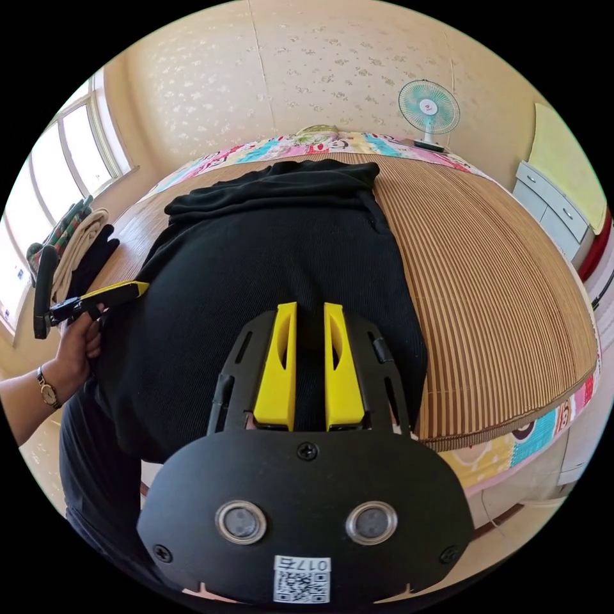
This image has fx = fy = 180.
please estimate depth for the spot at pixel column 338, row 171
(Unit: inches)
11.7in.
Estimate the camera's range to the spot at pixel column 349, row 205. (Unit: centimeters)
27.0cm.
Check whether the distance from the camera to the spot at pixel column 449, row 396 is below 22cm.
Yes.
